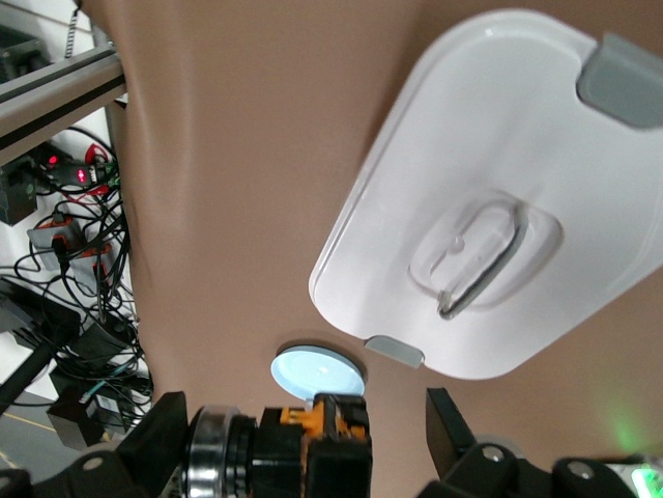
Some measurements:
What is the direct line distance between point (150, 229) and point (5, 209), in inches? 8.2 in
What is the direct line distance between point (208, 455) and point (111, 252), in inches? 24.9 in
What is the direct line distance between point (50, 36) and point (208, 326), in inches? 19.8 in
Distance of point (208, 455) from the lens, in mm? 134 mm
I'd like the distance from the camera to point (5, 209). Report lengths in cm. 59.2 cm
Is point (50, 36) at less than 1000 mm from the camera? Yes
